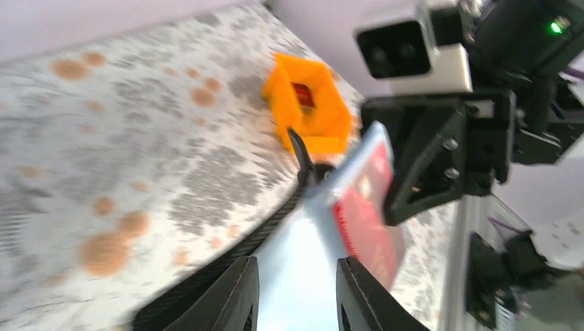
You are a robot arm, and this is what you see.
Operator: Give me the depth of the orange bin. Answer in millimetres. A rough figure will do. Number only.
Robot: 595
Operator: Figure out the length of the orange bin. Answer in millimetres. A rough figure will do. Number only.
Robot: 189
Operator: need width of the orange bin
Answer in millimetres. A rough figure will do. Number only.
Robot: 133
